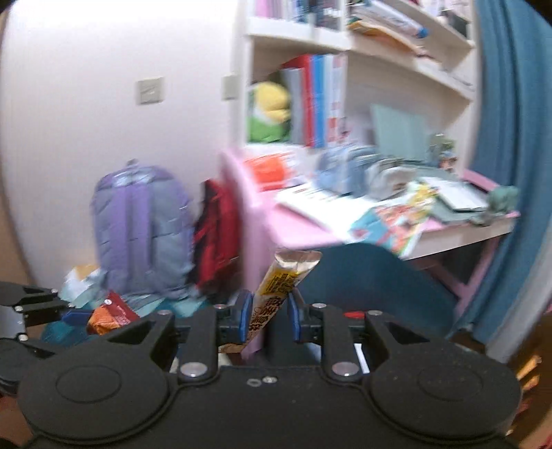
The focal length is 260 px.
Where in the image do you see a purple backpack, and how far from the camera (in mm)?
(141, 228), 689 mm

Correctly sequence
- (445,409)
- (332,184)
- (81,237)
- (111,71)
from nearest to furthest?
(445,409) → (332,184) → (111,71) → (81,237)

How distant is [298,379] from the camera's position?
0.054 meters

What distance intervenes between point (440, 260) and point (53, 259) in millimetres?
1890

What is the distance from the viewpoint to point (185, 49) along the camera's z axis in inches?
24.79

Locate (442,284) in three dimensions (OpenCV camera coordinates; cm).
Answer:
(93.9, 27.1, 117.2)

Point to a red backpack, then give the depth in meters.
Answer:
(217,228), 0.688 meters

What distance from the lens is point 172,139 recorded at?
29.74 inches

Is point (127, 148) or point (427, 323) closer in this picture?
point (427, 323)

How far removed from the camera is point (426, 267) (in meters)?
1.223

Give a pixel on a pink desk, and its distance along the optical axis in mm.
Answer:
(310,228), 440 mm

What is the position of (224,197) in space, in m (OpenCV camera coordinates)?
(-0.123, -0.098, 0.666)

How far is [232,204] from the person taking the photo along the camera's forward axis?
0.665 m

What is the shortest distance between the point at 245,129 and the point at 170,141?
292 mm

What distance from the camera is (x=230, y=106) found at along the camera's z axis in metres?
0.762

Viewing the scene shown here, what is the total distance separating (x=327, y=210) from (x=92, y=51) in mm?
890

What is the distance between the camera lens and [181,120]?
73.7 centimetres

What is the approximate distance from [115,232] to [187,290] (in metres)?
0.281

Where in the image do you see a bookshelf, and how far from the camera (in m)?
[310,97], 0.612 m

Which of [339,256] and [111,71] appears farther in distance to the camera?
[111,71]

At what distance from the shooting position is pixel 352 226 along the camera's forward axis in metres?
0.430
